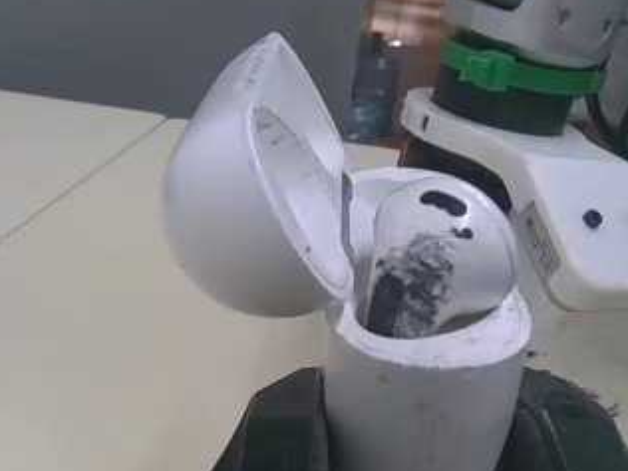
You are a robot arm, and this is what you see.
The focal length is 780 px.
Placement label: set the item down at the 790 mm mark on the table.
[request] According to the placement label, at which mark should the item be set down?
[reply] The item should be set down at the 790 mm mark.
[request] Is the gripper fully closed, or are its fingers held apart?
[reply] Held apart, around an object
[request] does the case at 422,426 sit further than 200 millimeters away from the lens
True or false?
[reply] false
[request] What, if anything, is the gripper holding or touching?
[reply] A white earbud case
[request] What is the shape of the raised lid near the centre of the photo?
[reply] The raised lid is a hollow, rounded shell.
